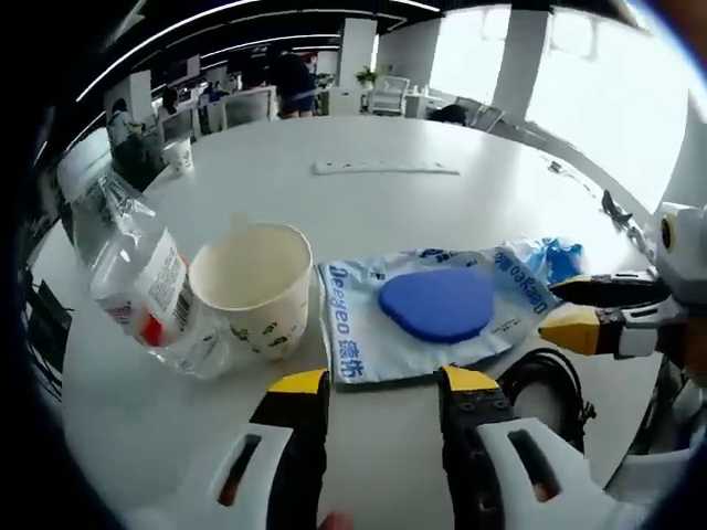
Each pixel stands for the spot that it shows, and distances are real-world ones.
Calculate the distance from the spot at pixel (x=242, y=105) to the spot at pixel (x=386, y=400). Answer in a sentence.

The Euclidean distance from the spot at pixel (x=242, y=105) to the spot at pixel (x=386, y=400) measures 76.9 inches.

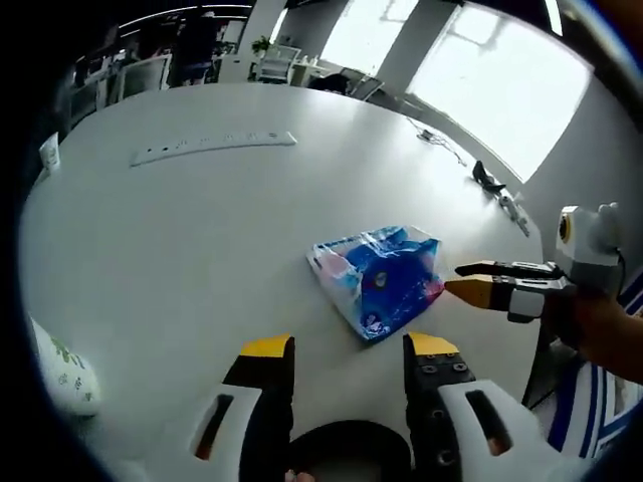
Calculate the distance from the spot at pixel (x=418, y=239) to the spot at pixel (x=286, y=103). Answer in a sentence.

The Euclidean distance from the spot at pixel (x=418, y=239) to the spot at pixel (x=286, y=103) measures 21.5 inches.

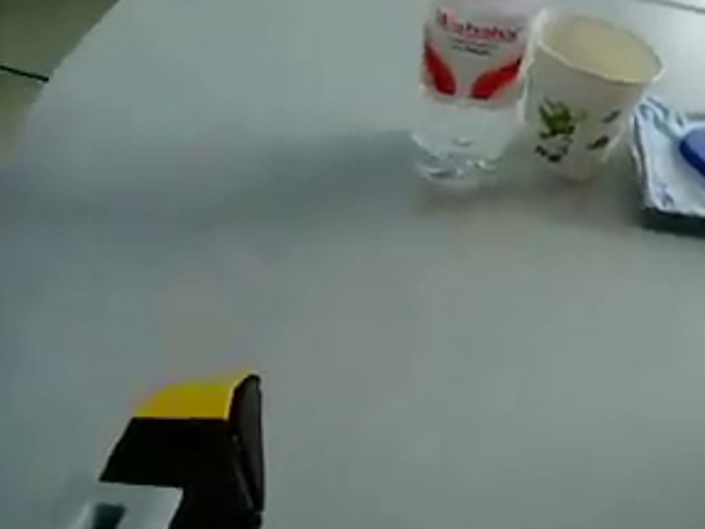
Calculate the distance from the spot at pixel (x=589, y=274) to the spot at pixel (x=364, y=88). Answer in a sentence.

The Euclidean distance from the spot at pixel (x=589, y=274) to the spot at pixel (x=364, y=88) measures 7.4 inches.

